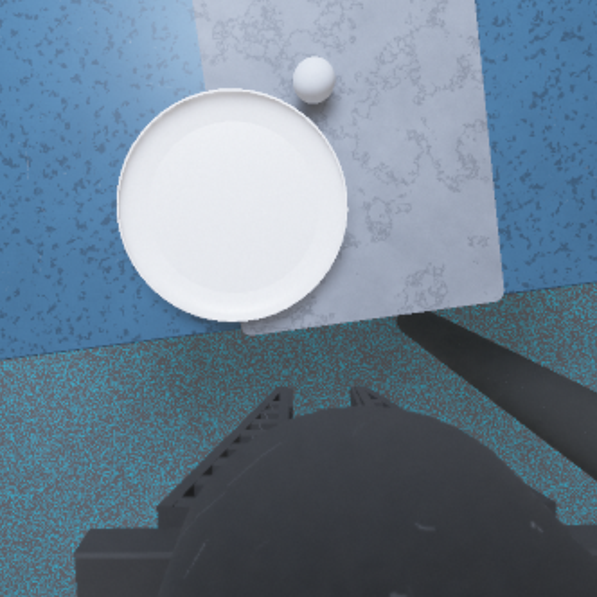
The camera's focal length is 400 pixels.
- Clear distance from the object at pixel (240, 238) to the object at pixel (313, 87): 0.4 inches
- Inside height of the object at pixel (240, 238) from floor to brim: 0.5 inches
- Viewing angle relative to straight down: 9°
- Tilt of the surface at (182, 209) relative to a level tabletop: 0°
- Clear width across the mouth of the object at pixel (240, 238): 8.7 inches
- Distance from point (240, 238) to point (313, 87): 6.2 inches
